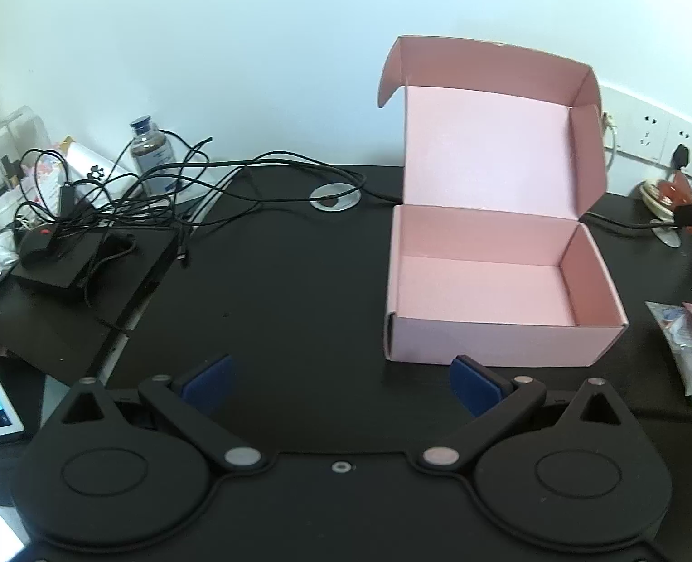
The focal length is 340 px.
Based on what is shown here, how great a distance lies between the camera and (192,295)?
11.88 inches

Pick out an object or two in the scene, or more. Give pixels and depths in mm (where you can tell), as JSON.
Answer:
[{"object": "black mouse", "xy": [40, 244]}, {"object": "pink box", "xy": [499, 339], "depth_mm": 201}, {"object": "desk", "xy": [295, 276], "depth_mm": 310}]

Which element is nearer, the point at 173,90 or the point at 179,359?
the point at 179,359

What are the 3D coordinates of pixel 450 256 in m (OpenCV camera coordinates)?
(0.097, -0.023, 0.304)

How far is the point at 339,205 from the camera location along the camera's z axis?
38.2 cm

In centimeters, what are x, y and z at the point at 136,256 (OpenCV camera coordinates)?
(-25.6, -3.0, 35.5)

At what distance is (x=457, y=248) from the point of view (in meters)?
0.296

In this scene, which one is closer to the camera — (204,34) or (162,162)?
(204,34)

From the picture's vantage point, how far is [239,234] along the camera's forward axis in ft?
1.184

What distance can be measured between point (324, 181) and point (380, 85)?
20.1cm

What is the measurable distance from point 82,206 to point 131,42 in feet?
0.911

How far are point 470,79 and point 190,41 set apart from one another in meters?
0.391

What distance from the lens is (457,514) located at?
0.044 m

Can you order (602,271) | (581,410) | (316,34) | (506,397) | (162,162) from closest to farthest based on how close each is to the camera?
(581,410), (506,397), (602,271), (316,34), (162,162)

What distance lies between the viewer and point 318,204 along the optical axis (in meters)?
0.385

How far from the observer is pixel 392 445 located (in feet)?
0.651

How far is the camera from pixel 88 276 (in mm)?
307

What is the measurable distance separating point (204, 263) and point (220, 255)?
19mm
